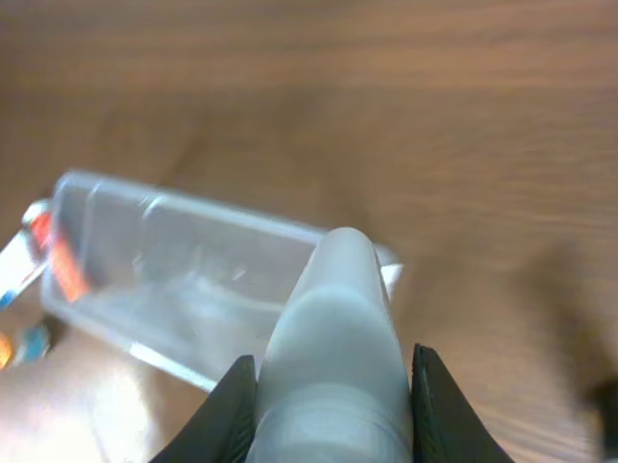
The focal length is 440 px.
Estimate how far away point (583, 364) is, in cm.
30.3
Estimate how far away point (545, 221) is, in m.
0.317
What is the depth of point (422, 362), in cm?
8.3
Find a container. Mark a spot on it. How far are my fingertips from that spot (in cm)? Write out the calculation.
Where the fingertips would meet: pixel (310, 379), depth ≈ 9.5 cm
Container: pixel (190, 261), depth ≈ 47.0 cm
Forward = object depth − fingertip depth = 47.0 − 9.5 = 37.5 cm
Right of the fingertips ≈ -12.9 cm
Down from the fingertips ≈ 1.1 cm
Distance = √(forward² + right² + down²) = √(37.5² + (-12.9)² + 1.1²) = 39.7 cm
